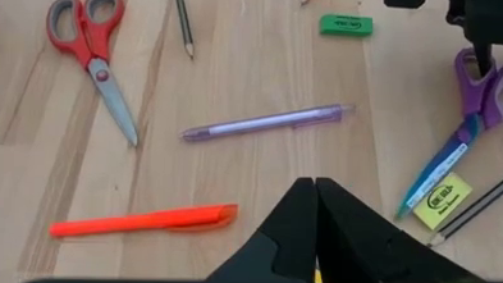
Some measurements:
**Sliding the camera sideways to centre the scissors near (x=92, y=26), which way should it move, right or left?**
Left

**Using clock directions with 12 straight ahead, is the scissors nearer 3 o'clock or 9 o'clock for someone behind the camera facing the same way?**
9 o'clock

